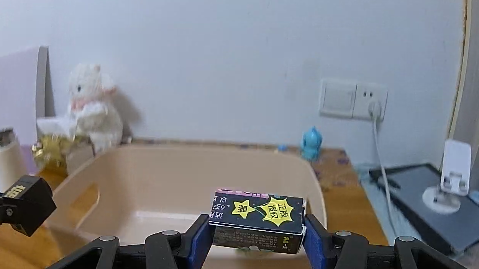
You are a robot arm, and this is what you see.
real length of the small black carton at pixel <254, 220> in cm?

4.4 centimetres

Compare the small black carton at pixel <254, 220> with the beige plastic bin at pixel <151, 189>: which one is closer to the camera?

The small black carton

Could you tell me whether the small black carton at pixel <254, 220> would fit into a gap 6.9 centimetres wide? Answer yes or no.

Yes

